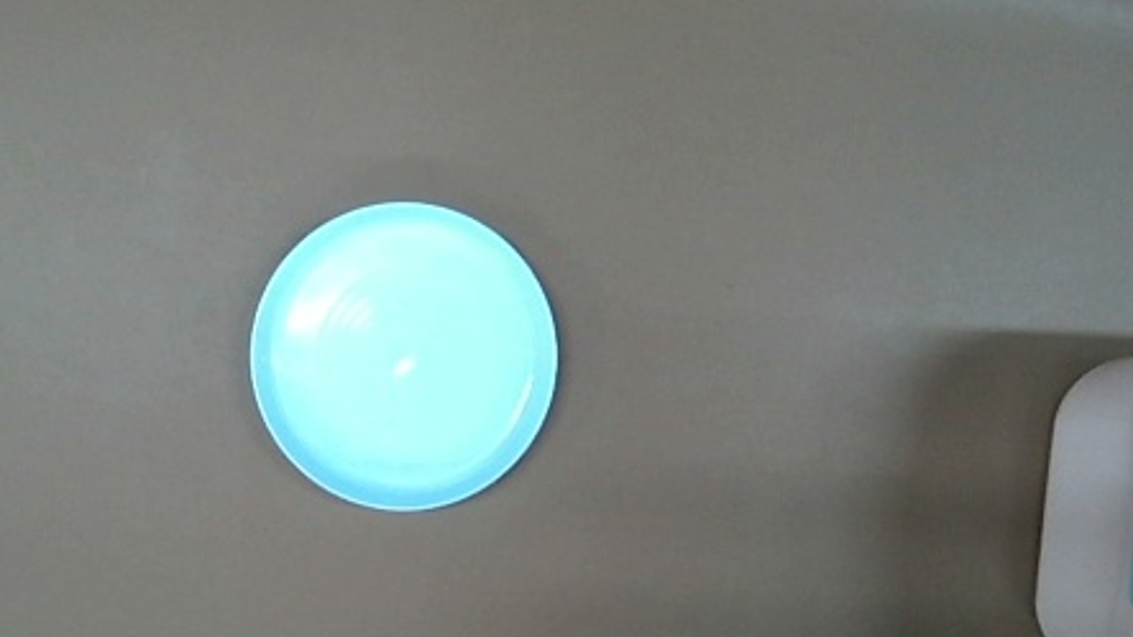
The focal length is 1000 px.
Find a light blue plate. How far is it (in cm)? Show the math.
Location: (402, 333)
Edge pixels: (404, 203), (404, 510)
Size in pixels = 510 - 203 = 307 px
Physical size ≈ 18.6 cm
Distance = focal length · physical size / size in pixels = 1000 · 18.6 / 307 = 60.6 cm
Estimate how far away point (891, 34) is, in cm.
60.2
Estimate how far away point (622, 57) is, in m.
0.603
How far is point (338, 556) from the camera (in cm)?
62.9
